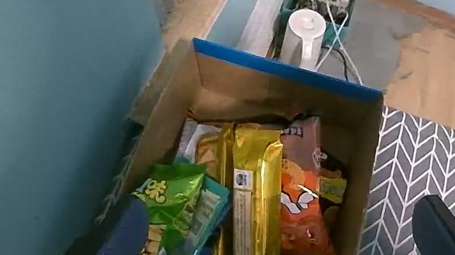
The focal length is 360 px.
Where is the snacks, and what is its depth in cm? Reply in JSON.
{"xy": [246, 220], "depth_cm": 30.2}
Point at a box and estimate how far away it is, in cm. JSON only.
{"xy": [357, 190], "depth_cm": 36.0}
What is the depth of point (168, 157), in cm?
41.9
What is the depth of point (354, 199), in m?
0.359
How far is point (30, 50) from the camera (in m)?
0.231
